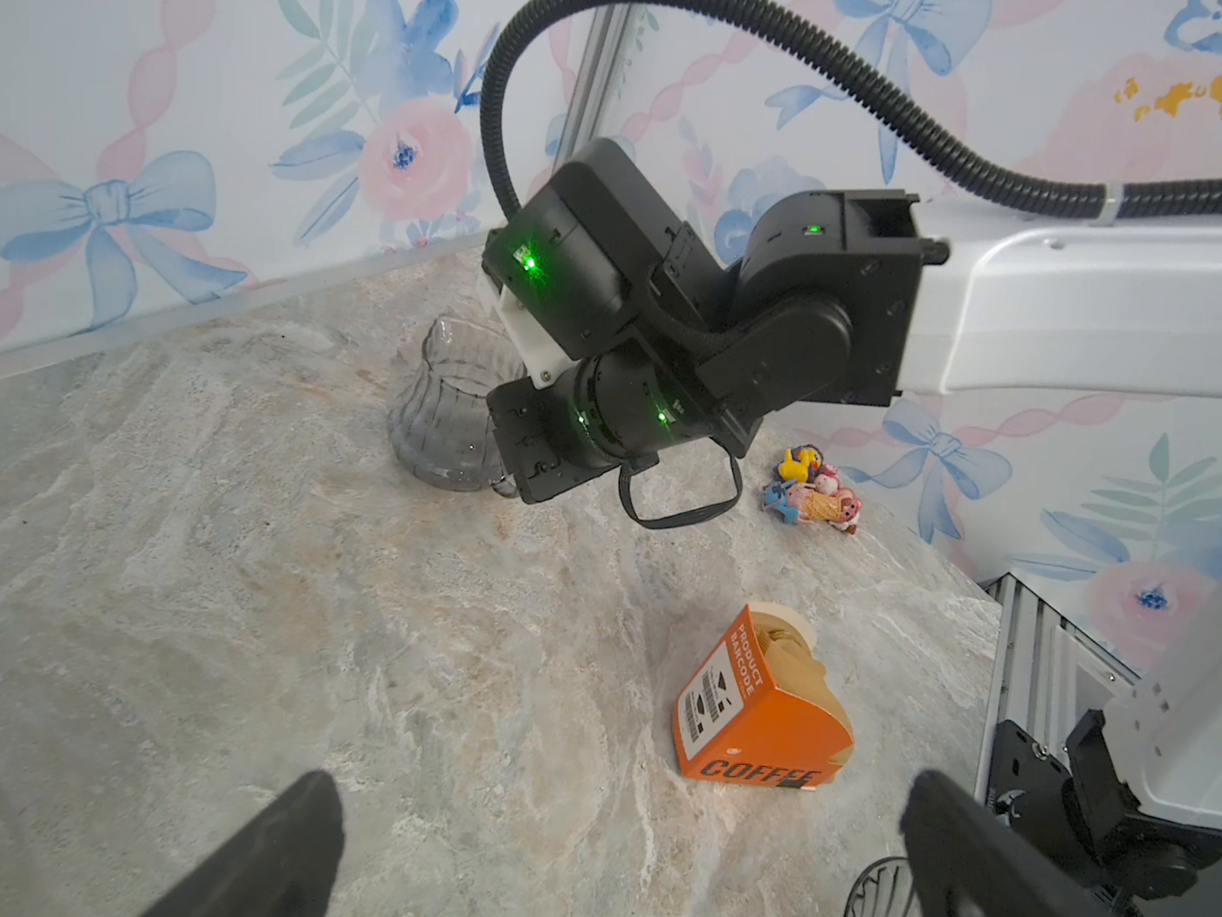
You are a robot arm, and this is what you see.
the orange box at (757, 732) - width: 100 mm
